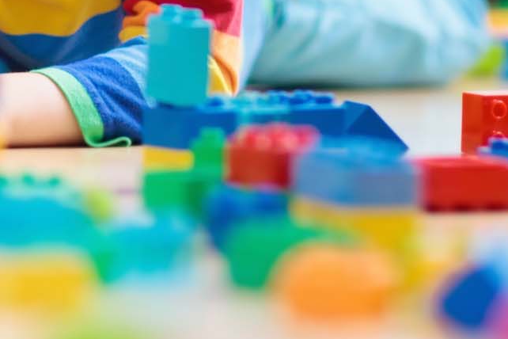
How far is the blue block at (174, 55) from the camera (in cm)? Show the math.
Opposite edges: (180, 7), (177, 106)
Physical size ~ 4.4 cm
Size in pixels = sqrt((180 - 177)**2 + (106 - 7)**2) = 99 px
Focal length ~ 2840 px
Depth = focal length * physical size / size in pixels = 2840 * 4.4 / 99 = 126.2 cm
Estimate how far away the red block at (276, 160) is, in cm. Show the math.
Opposite edges: (228, 141), (317, 140)
Physical size ~ 3.7 cm
Size in pixels = sqrt((317 - 228)**2 + (141 - 140)**2) = 89 px
Depth = focal length * physical size / size in pixels = 2840 * 3.7 / 89 = 118.1 cm
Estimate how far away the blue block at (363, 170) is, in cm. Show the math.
Opposite edges: (294, 174), (418, 177)
Physical size ~ 4.9 cm
Size in pixels = sqrt((418 - 294)**2 + (177 - 174)**2) = 124 px
Depth = focal length * physical size / size in pixels = 2840 * 4.9 / 124 = 112.2 cm
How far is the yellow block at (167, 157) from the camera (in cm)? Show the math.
Opposite edges: (141, 158), (192, 158)
Physical size ~ 2.3 cm
Size in pixels = 192 - 141 = 51 px
Depth = focal length * physical size / size in pixels = 2840 * 2.3 / 51 = 128.1 cm
